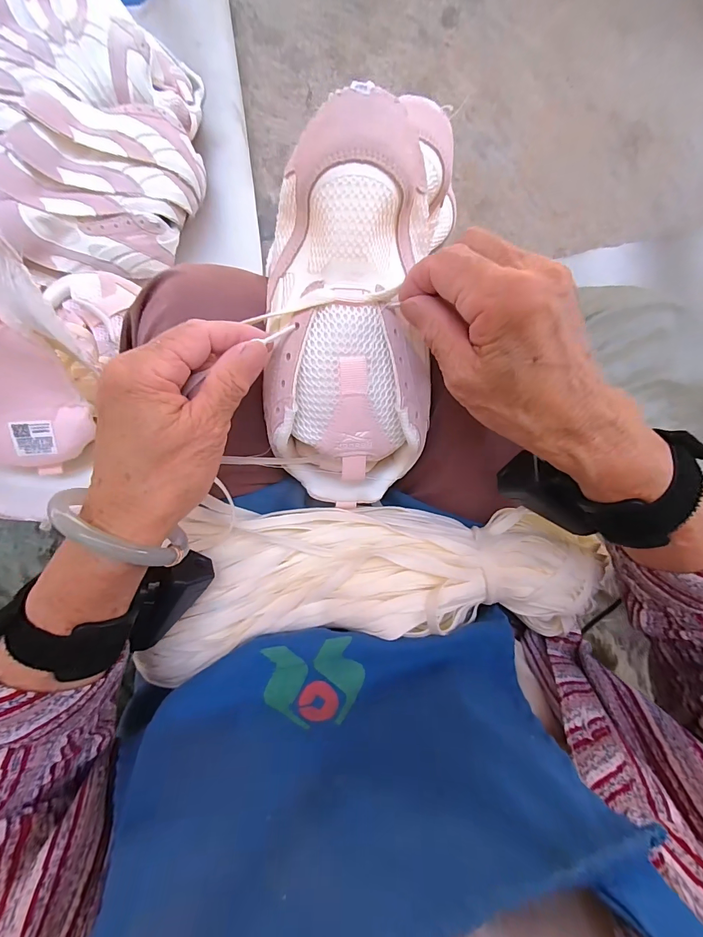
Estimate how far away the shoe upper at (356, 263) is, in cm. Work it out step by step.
Edge pixels: (380, 87), (329, 500)
Physical size ≈ 25.6 cm
Size in the image = √((380 − 329)² + (500 − 87)²) = 416 px
Focal length ≈ 380 px
Depth = focal length × physical size / size in the image = 380 × 25.6 / 416 = 23.4 cm
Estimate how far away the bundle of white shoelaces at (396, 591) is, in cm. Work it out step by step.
Edge pixels: (137, 655), (596, 594)
Physical size ≈ 33.0 cm
Size in the image = √((596 − 137)² + (655 − 594)²) = 463 px
Depth = focal length × physical size / size in the image = 380 × 33.0 / 463 = 27.1 cm
